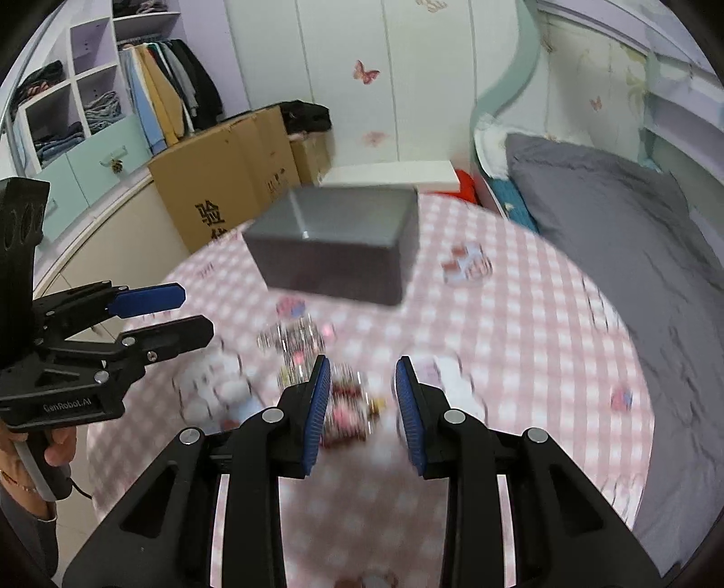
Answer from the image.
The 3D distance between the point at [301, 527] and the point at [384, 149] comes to 147.0 centimeters.
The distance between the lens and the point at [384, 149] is 128.8 centimeters.
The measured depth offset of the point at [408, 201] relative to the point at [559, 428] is 9.1 centimeters.
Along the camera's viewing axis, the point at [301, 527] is 12.1 centimeters out.
